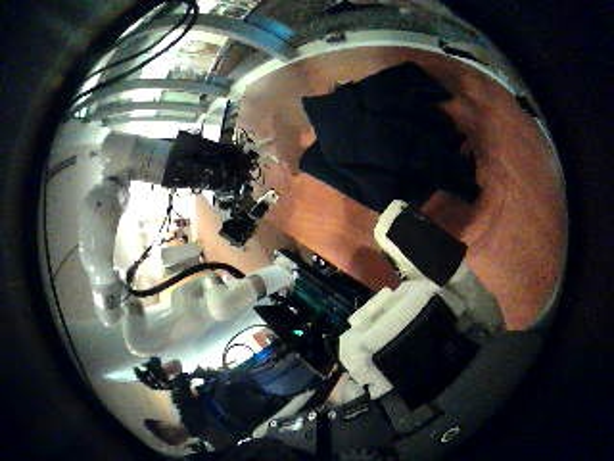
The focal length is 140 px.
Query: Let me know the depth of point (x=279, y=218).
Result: 484 millimeters.
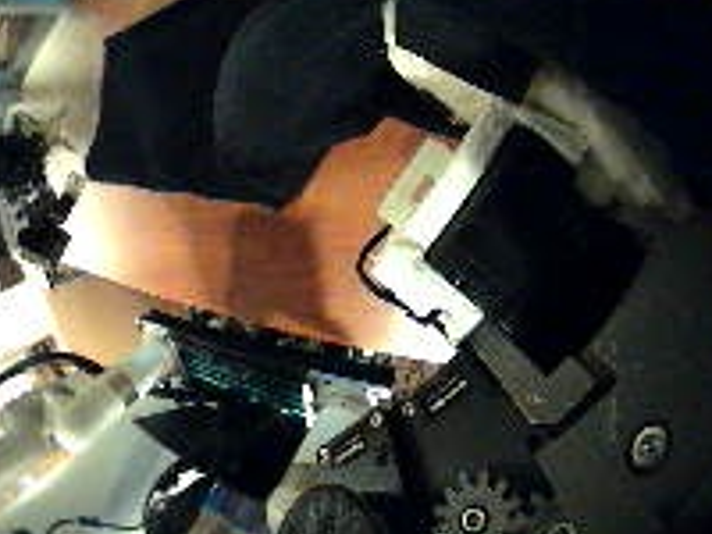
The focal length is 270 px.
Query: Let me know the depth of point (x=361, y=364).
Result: 418 millimeters.
